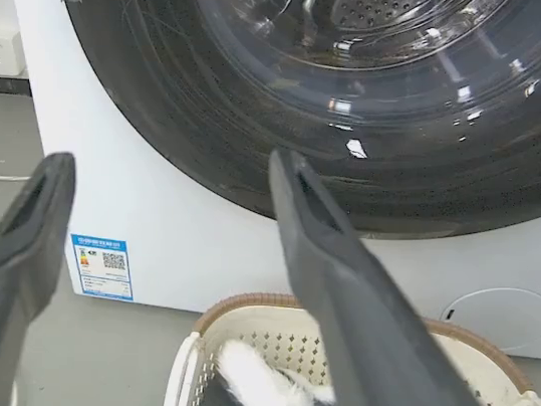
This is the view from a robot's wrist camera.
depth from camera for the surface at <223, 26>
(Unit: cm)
About 41.0 cm
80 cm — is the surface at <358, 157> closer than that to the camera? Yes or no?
Yes
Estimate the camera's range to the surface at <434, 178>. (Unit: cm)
About 42.6 cm
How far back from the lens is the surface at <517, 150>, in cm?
About 40.9 cm
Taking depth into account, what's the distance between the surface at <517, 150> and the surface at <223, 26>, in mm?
About 252 mm
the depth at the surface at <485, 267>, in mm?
About 549 mm
